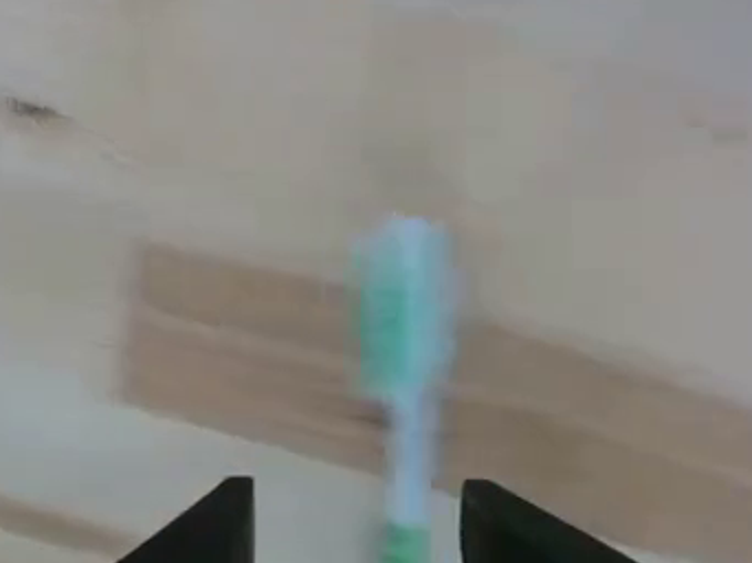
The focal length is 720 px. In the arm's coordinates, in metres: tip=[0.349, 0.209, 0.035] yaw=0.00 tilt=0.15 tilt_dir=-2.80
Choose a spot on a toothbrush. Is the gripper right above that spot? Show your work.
Toothbrush: pixel (405, 265)
Going straight down, the gripper lands at: (372, 386)
Error right in the image: about 0.005 m
Error up in the image: about 0.026 m
Image right, in the arm's axes = (cos(yaw), sin(yaw)) = (cos(0.00), sin(0.00)) = (1.000, 0.000)
Image up, in the arm's axes = (-sin(yaw), cos(yaw)) = (0.000, 1.000)
Move = error right * image right + error up * image up = 0.005 * (1.000, 0.000) + 0.026 * (0.000, 1.000) = (0.005, 0.026) m
New position = tip + move = (0.349, 0.209) + (0.005, 0.026) = (0.354, 0.235) m
Distance to move = sqrt(0.005^2 + 0.026^2) = 0.026 m
Lined up (within 0.02 m)? 0.026 >= 0.02, so no
